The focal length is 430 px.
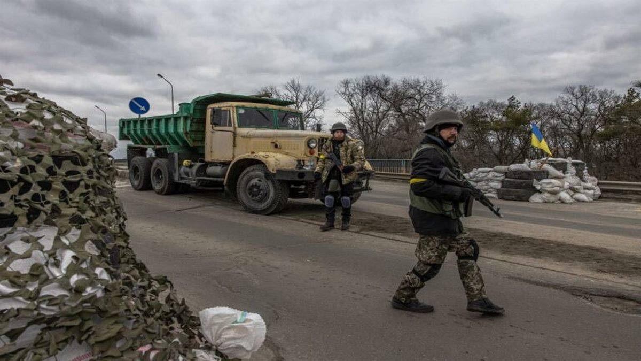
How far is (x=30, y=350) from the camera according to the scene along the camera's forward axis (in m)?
1.53

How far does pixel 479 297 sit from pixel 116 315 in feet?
9.22

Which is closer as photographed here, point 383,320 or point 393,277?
point 383,320

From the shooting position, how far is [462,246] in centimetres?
351

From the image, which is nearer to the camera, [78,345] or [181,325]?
[78,345]

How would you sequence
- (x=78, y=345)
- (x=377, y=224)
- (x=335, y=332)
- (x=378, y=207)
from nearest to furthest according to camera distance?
(x=78, y=345) < (x=335, y=332) < (x=377, y=224) < (x=378, y=207)

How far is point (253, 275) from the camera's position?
15.2ft

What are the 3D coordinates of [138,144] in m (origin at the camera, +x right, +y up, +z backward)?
(-5.73, 1.13, -13.59)

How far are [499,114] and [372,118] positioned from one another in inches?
597

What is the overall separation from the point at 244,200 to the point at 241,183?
0.36 meters

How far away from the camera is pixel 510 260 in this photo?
5.31m

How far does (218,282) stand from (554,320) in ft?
10.1

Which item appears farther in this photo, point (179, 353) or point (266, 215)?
point (266, 215)

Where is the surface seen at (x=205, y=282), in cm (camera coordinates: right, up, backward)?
(-117, -103, -439)

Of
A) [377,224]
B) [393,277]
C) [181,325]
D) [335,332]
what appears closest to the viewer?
[181,325]

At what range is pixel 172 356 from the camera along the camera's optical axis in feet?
5.72

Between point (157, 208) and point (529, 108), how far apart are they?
30049 mm

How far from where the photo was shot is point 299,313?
3611 mm

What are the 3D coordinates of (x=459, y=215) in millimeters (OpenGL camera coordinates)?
(1125, -285, -3488)

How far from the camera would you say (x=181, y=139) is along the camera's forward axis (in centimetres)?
1115

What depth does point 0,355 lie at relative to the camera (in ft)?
4.87

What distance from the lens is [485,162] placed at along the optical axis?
27.0 m

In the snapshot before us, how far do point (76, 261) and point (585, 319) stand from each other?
3.70m
